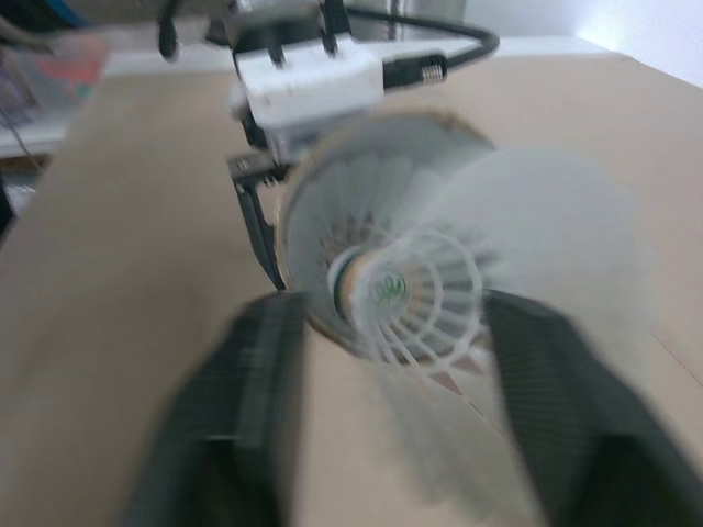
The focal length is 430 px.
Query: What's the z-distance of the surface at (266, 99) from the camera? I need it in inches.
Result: 5.8 inches
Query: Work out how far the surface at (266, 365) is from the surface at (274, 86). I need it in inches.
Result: 4.4 inches
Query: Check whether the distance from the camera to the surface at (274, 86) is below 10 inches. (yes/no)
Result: Yes
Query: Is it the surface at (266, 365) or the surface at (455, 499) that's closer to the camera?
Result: The surface at (266, 365)
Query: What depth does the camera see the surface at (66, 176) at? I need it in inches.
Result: 14.4 inches
